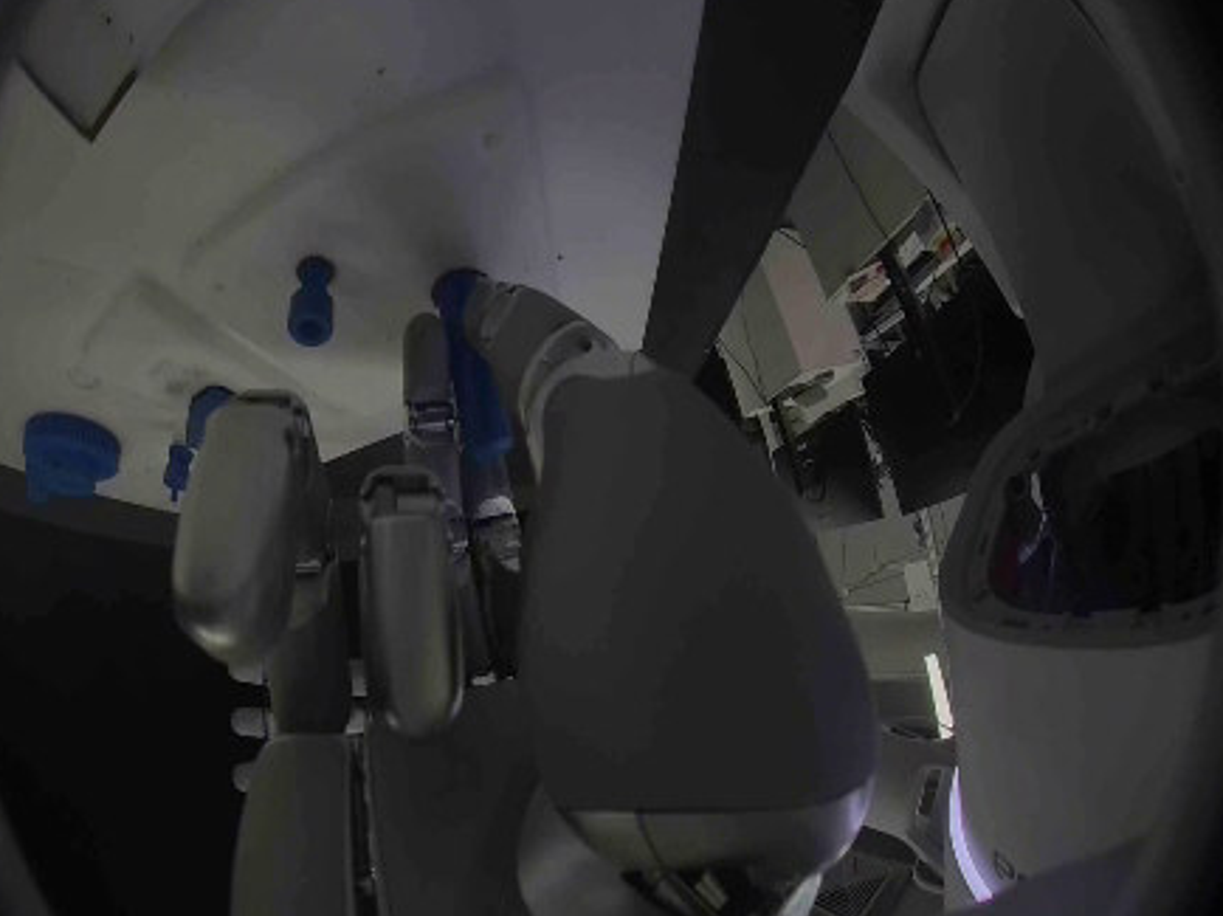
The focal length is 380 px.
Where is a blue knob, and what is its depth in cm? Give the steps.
Location: (311, 311)
Edge pixels: (308, 345), (313, 258)
Size in the image = sqrt((313 - 308)^2 + (345 - 258)^2) = 87 px
Actual size ≈ 2.2 cm
Depth = focal length * actual size / size in the image = 380 * 2.2 / 87 = 9.6 cm
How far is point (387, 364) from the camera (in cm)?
15.9
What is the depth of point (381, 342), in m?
0.14
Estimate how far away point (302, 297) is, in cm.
9.0
